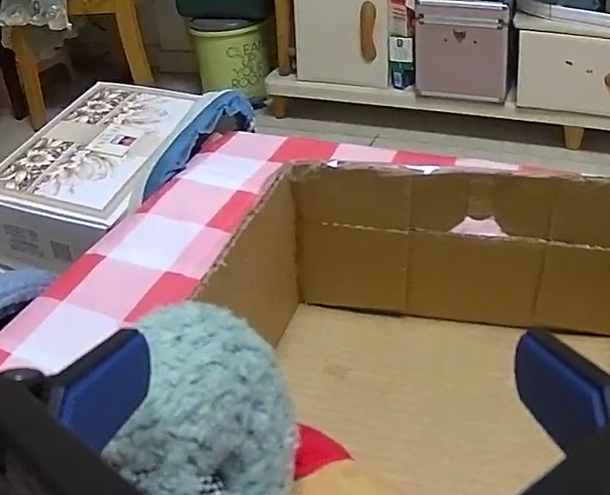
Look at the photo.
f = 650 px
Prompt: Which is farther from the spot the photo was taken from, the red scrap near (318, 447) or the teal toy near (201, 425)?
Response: the red scrap

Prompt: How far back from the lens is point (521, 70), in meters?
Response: 1.296m

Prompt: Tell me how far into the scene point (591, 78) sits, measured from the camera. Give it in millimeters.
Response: 1241mm

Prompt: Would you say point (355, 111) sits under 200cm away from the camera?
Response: yep

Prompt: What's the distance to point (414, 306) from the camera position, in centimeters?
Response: 36.9cm

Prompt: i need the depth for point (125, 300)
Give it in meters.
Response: 0.412m

